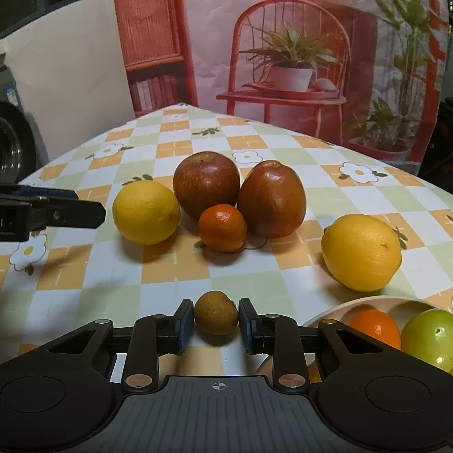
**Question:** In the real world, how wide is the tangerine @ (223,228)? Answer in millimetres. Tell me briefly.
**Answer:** Measured across, the tangerine @ (223,228) comes to 40 millimetres.

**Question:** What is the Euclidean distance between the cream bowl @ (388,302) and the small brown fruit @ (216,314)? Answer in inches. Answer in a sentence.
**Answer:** The distance from the cream bowl @ (388,302) to the small brown fruit @ (216,314) is 4.5 inches.

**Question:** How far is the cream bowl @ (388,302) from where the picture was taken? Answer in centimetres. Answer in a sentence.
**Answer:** The distance from the camera to the cream bowl @ (388,302) is 14.1 centimetres.

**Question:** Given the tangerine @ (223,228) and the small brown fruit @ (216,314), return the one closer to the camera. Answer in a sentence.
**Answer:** From the camera's viewpoint, the closer of the tangerine @ (223,228) and the small brown fruit @ (216,314) is the small brown fruit.

